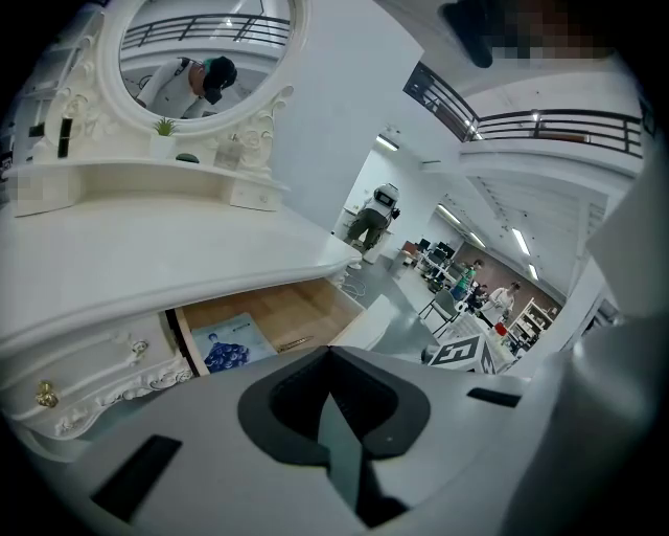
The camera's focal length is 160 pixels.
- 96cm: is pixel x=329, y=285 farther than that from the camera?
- no
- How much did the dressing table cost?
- The photo doesn't show what the dressing table cost.
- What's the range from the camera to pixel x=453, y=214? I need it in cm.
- It's 385.1cm away.
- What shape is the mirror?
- Round or oval
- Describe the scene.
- A gripper is in front of an ornate white dressing table with a mirror and an open drawer holding a light blue booklet or packet. Behind it is a large, bright indoor workspace with desks, chairs and several people. A railing runs along an upper level.
